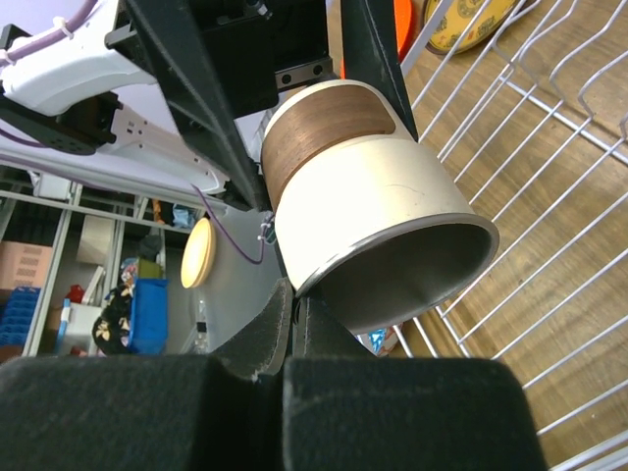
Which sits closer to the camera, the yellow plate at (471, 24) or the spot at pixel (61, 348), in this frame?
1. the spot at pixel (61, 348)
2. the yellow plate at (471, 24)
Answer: 2.
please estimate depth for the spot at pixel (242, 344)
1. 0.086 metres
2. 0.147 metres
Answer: 1.
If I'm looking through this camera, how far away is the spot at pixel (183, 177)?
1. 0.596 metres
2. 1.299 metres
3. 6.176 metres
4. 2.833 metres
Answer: 1.
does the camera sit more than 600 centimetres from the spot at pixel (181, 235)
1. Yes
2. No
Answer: 2.
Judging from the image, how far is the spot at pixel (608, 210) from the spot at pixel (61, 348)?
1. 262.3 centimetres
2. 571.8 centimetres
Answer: 1.
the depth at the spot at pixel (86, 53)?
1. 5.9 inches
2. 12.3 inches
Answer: 2.
